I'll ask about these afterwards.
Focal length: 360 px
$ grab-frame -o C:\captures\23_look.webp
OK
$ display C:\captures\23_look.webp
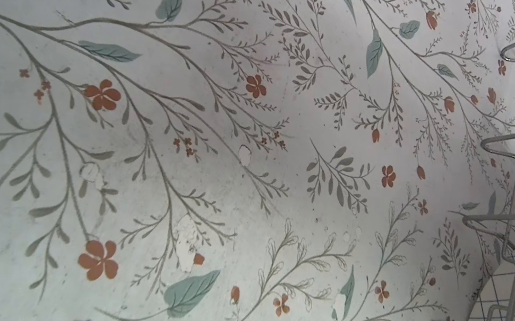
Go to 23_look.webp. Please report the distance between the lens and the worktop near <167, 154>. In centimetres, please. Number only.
19.3
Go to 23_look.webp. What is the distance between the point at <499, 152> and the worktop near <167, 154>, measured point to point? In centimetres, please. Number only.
32.7
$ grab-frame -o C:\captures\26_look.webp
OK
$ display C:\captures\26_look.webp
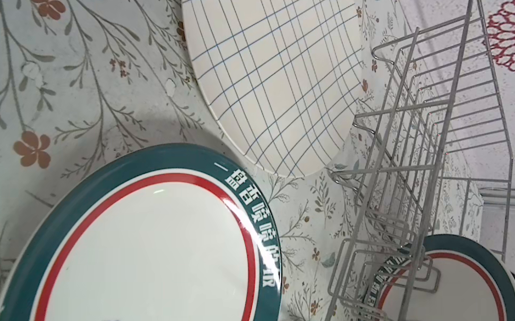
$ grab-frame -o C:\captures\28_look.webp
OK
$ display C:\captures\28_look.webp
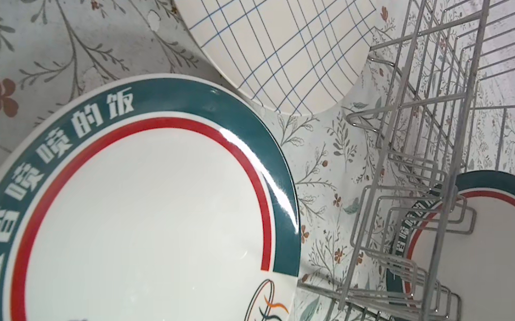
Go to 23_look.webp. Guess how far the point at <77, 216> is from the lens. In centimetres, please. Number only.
17.2
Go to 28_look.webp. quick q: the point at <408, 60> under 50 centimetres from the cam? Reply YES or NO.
YES
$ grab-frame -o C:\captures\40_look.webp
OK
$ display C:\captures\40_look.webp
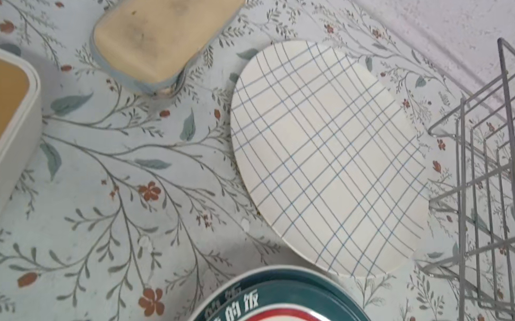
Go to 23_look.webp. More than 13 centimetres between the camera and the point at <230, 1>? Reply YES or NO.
YES
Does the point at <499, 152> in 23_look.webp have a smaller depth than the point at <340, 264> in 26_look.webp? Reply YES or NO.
YES
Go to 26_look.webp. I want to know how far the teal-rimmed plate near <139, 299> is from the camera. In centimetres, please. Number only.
23.1
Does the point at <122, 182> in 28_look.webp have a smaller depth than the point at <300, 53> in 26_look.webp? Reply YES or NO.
YES
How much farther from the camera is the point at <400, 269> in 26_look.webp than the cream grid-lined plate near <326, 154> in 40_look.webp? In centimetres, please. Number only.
5.7
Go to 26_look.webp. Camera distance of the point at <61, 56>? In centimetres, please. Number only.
20.0
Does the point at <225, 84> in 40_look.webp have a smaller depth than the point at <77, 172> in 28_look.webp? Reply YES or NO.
NO
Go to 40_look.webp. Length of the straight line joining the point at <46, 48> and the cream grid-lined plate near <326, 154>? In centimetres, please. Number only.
27.1
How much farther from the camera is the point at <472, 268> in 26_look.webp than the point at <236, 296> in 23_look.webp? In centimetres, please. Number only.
15.5
